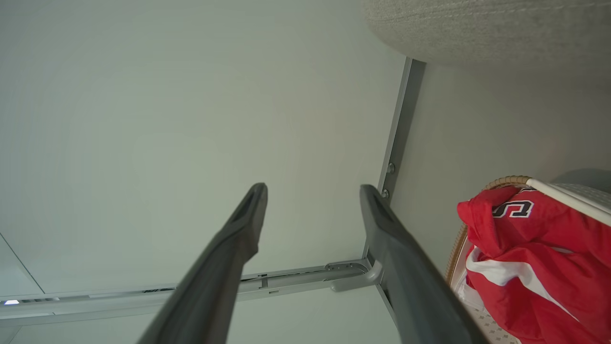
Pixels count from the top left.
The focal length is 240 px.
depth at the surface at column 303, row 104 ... 627 mm
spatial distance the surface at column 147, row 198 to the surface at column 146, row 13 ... 465 mm
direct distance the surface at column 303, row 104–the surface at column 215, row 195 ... 373 mm
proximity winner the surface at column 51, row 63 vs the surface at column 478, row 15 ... the surface at column 478, row 15
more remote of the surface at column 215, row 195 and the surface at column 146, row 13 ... the surface at column 215, row 195
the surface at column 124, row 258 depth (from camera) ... 735 mm
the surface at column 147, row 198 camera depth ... 656 mm
